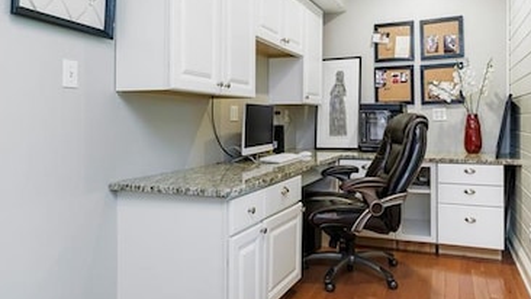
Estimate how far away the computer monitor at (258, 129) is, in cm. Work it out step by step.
Endpoints: (256, 103), (254, 155)
Physical span: about 35.8 cm
Span in the image = sqrt((256 - 254)^2 + (155 - 103)^2) = 52 px
Focal length: about 400 px
Distance from the camera = focal length * physical span / span in the image = 400 * 35.8 / 52 = 275.4 cm
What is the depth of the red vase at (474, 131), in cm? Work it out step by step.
Endpoints: (473, 113), (472, 155)
Physical span: about 35.0 cm
Span in the image = sqrt((473 - 472)^2 + (155 - 113)^2) = 42 px
Distance from the camera = focal length * physical span / span in the image = 400 * 35.0 / 42 = 333.3 cm
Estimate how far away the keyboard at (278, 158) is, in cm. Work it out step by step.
Endpoints: (260, 161), (301, 156)
Physical span: about 29.6 cm
Span in the image = sqrt((301 - 260)^2 + (161 - 156)^2) = 41 px
Distance from the camera = focal length * physical span / span in the image = 400 * 29.6 / 41 = 288.8 cm
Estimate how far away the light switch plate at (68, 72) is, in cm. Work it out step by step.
Endpoints: (70, 59), (70, 88)
Physical span: about 12.0 cm
Span in the image = 88 - 59 = 29 px
Distance from the camera = focal length * physical span / span in the image = 400 * 12.0 / 29 = 165.5 cm
